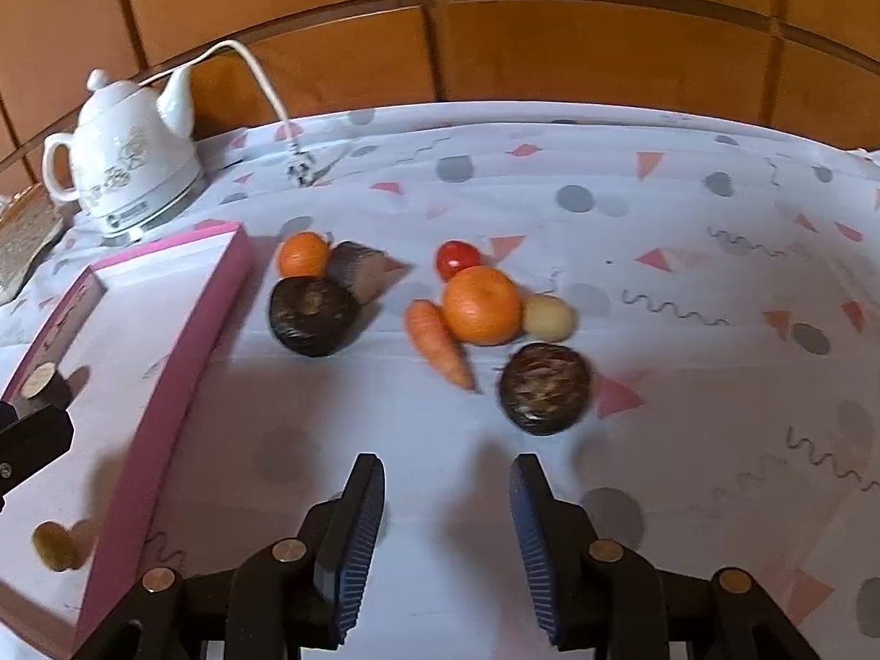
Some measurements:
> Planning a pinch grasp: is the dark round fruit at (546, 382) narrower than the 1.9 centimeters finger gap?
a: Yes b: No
b
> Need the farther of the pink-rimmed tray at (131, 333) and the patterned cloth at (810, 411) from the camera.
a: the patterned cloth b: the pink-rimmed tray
b
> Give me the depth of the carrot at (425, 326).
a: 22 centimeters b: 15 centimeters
a
